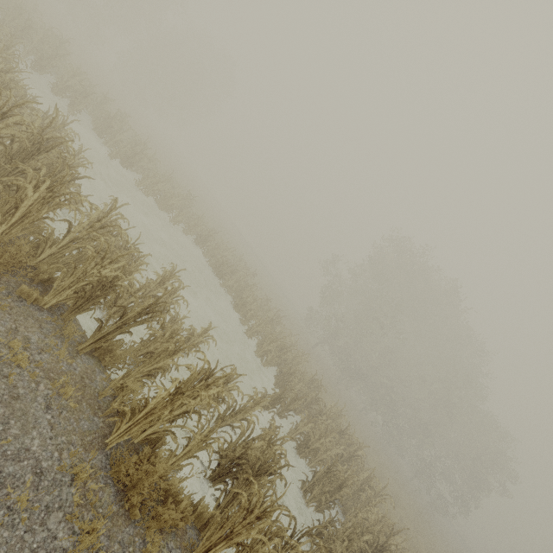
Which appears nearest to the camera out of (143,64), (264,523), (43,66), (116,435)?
(264,523)

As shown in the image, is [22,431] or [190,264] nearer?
[22,431]

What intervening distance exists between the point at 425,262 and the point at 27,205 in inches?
1306

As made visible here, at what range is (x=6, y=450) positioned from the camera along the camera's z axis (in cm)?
315

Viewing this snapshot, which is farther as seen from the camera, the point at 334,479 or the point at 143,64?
the point at 143,64

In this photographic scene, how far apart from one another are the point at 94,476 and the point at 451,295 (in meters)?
30.8

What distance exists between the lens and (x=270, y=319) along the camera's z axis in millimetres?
17812

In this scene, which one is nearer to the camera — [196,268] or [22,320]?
[22,320]

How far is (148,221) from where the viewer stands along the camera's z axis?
608 inches

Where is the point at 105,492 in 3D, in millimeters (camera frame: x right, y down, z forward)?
(-2324, 2948, 3766)

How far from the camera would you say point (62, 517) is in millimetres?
3201

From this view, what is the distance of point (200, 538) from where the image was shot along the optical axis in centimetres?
462

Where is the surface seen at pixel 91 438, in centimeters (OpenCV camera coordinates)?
(-273, 238, 407)

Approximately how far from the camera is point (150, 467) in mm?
3986

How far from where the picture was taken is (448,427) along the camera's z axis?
3092 cm

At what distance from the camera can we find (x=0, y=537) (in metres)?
2.70

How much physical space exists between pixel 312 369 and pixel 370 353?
10753mm

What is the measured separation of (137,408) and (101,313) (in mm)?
3021

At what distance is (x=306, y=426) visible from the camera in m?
11.0

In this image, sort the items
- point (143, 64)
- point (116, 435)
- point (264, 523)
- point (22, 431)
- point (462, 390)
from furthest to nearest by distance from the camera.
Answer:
point (143, 64) → point (462, 390) → point (116, 435) → point (264, 523) → point (22, 431)
